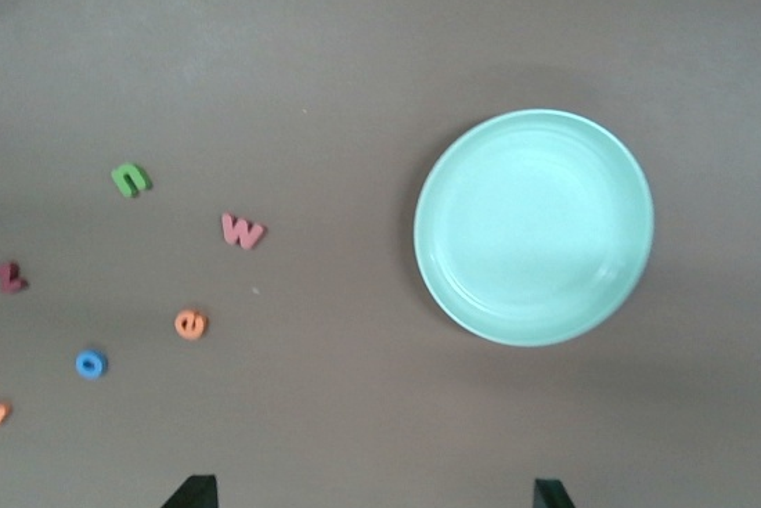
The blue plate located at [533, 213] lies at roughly 46.2 centimeters from the camera.
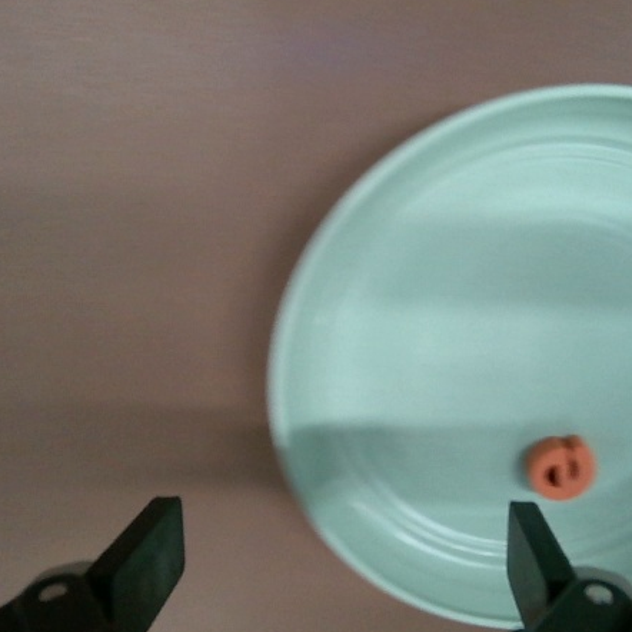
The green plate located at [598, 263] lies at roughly 19.6 centimeters from the camera.
